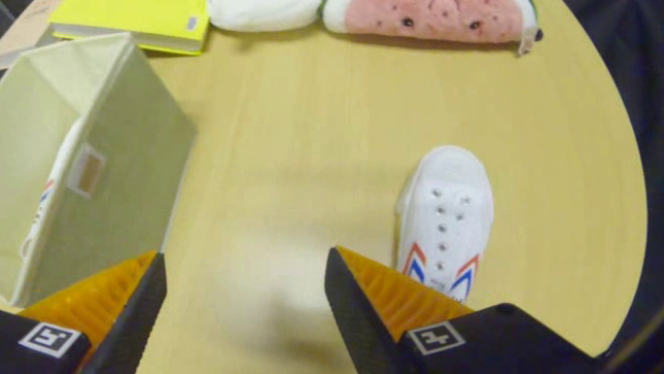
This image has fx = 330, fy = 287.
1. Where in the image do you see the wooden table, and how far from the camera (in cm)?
(300, 129), 34.3 cm
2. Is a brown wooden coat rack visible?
No.
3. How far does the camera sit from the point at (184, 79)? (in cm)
37.7
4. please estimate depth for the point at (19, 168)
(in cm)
27.4
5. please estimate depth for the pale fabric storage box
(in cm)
21.7
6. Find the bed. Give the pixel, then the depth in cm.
Not in view.
